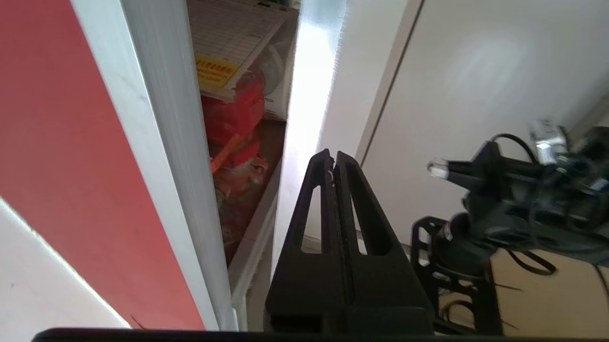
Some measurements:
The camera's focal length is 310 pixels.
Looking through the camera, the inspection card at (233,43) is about 38.6 cm away.
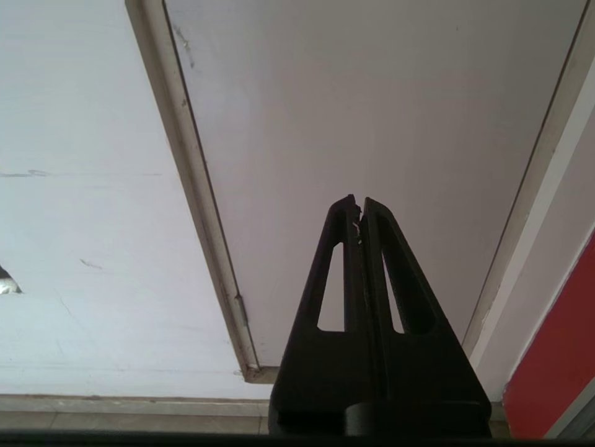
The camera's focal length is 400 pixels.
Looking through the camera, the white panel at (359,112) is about 56.6 cm away.
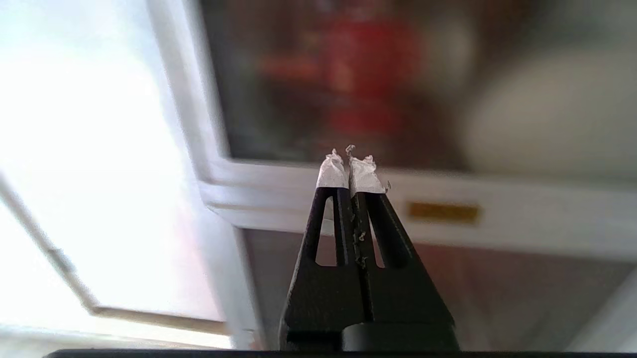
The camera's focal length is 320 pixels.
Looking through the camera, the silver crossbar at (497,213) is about 38.5 cm away.
